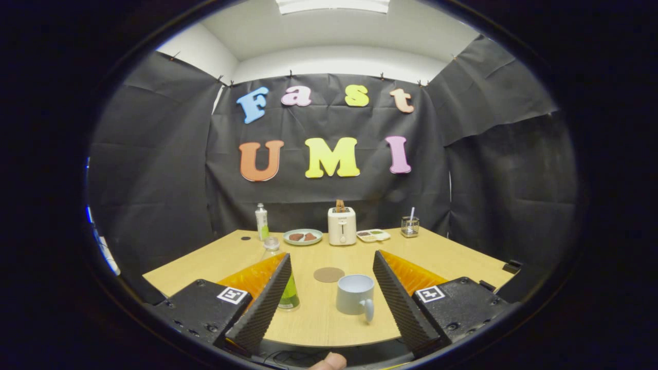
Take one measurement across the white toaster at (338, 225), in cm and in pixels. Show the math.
Real span ≈ 12.3 cm
Opposite edges: (328, 226), (356, 225)
Span in pixels = √((356 − 328)² + (226 − 225)²) = 28 px
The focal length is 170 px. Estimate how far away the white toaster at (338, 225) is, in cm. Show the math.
Distance = focal length × real span / span in pixels = 170 × 12.3 / 28 = 74.7 cm
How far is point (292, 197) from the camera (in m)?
1.012
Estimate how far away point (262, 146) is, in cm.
101.9
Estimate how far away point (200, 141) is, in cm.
83.6
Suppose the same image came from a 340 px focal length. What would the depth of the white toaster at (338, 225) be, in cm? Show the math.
Distance = focal length × real span / span in pixels = 340 × 12.3 / 28 = 149.4 cm
